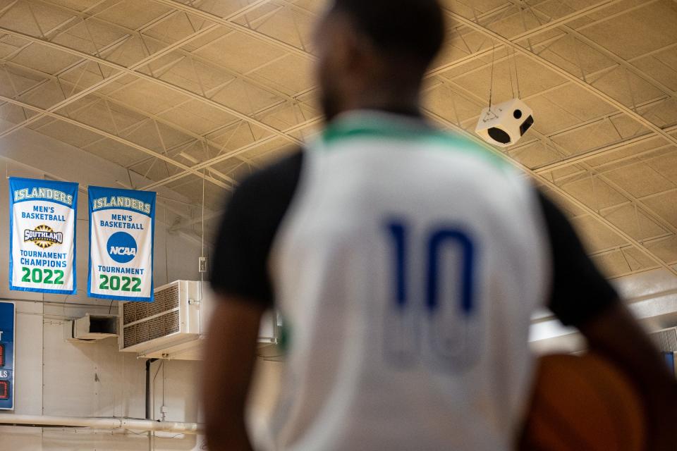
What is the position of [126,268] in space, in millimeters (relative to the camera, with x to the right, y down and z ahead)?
(-3629, 731, 18188)

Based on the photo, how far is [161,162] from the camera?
2323cm

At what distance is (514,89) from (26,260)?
8.73 meters

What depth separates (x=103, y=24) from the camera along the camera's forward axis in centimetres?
1811

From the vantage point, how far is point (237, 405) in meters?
1.33

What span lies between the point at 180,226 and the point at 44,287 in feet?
21.7

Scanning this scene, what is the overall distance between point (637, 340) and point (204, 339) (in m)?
0.59

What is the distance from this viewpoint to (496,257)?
140 cm

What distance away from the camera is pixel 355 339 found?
1316mm

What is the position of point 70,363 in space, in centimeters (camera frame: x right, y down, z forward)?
(-550, 284, 2184)

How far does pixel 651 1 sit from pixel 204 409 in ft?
50.8

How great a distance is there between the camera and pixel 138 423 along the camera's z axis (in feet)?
72.1

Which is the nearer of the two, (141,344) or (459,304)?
(459,304)

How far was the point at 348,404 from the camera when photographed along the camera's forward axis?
1305 millimetres

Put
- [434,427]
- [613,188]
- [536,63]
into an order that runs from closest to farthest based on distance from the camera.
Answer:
[434,427], [536,63], [613,188]

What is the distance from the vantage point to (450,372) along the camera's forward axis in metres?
1.34

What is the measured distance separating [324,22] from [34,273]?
16.8m

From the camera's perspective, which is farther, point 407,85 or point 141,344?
point 141,344

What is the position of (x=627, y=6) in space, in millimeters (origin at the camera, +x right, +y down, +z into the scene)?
(4332, -3276, 15891)

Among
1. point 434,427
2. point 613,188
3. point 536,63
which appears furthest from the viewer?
point 613,188

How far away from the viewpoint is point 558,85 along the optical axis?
18.0m

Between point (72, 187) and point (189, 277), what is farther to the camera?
point (189, 277)

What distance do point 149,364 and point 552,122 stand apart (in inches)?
396
